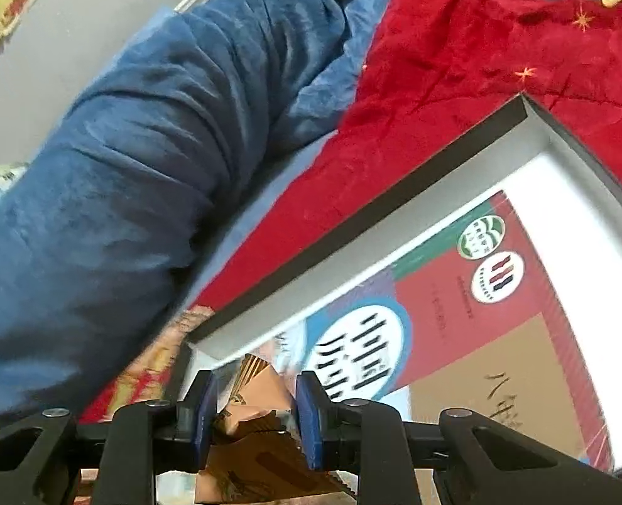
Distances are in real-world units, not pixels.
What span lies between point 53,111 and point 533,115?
1123mm

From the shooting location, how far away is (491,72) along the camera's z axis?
14.73 inches

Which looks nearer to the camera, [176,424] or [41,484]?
[41,484]

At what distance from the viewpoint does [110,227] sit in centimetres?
54.5

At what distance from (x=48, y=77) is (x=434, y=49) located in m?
0.958

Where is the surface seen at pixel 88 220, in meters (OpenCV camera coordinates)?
(-0.272, -0.041, 0.530)

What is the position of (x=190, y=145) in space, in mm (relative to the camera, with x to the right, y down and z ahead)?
(-160, -145, 603)

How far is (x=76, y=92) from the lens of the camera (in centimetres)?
100.7

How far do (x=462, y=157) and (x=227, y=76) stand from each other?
0.436 metres

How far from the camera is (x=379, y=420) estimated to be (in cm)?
8.9

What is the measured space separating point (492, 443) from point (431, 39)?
19.14 inches

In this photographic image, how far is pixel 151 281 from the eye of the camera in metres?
0.602

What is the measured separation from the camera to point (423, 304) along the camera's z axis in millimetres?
253

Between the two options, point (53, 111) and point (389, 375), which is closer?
point (389, 375)

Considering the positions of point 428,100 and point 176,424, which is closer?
point 176,424

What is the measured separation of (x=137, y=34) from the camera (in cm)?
96.4

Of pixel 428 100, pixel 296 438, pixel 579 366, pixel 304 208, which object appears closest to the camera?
pixel 296 438

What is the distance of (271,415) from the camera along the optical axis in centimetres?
11.7

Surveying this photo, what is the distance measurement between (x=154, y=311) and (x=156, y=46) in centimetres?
37.1

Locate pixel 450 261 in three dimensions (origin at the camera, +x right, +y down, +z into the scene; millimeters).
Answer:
(79, 5, 258)

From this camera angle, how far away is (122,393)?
19.52 inches

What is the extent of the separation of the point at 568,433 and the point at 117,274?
534 millimetres

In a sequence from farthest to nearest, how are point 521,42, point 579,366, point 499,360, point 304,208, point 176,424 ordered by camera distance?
point 304,208
point 521,42
point 499,360
point 579,366
point 176,424
